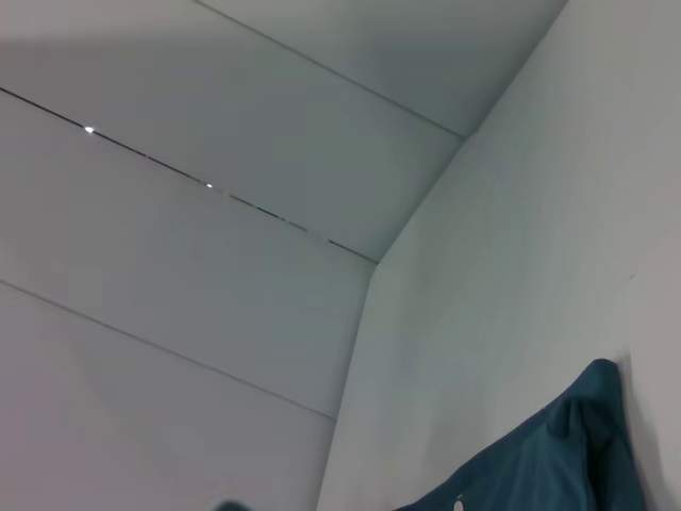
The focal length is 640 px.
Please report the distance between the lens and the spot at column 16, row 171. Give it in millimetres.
I'd estimate 1210 millimetres.

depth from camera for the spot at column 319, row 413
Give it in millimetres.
It's 1156 millimetres away.

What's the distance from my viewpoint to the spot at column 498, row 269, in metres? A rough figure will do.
Its depth is about 0.73 metres.

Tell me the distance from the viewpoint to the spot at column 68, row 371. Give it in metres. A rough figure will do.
1.04 metres, roughly.

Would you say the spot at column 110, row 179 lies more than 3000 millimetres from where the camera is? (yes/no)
No.

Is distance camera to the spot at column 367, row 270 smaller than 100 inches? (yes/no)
Yes.

